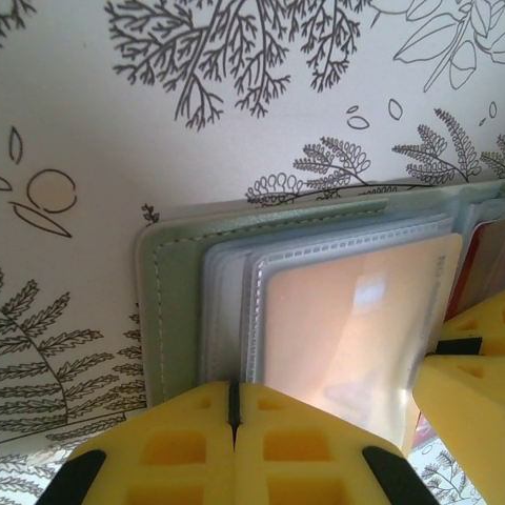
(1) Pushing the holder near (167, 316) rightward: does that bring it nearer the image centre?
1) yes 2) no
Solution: 1)
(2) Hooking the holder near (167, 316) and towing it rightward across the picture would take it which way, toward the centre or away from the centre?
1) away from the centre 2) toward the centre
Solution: 2)
